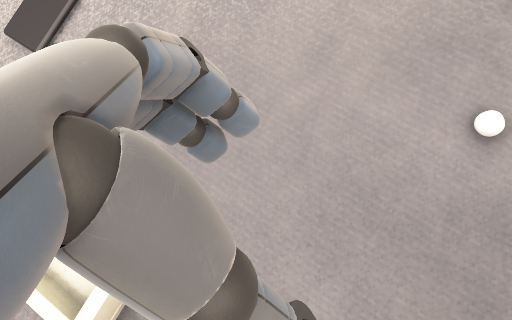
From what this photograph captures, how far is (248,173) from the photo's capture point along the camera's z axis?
15.58 inches

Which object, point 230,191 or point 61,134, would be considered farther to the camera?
point 230,191

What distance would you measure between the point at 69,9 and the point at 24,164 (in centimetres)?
49.0

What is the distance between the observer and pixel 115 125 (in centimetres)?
8.8

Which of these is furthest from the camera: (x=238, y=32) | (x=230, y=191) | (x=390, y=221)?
(x=238, y=32)

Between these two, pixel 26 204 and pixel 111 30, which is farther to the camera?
pixel 111 30

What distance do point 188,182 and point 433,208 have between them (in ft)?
1.043

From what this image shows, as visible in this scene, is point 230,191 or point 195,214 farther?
point 230,191

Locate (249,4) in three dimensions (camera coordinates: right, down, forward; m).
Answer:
(-0.007, -0.161, 0.431)

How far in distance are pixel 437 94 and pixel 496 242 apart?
0.133 m

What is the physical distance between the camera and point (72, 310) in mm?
376

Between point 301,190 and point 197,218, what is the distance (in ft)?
1.006

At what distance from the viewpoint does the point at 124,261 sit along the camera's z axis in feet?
0.236

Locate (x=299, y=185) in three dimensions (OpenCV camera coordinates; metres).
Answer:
(0.040, 0.023, 0.382)

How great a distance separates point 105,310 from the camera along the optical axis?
0.367m

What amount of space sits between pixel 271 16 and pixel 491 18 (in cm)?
20.1

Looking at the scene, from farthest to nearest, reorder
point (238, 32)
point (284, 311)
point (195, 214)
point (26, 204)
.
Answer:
point (238, 32) → point (284, 311) → point (195, 214) → point (26, 204)

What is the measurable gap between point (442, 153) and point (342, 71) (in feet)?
0.381

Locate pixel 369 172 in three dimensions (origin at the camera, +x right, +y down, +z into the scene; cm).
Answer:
(10.1, 1.1, 36.9)

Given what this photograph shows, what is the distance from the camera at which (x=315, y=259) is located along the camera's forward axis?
36.6cm

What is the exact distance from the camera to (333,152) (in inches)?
14.97

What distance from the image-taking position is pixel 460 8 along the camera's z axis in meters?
0.378

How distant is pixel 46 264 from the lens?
6.1 centimetres
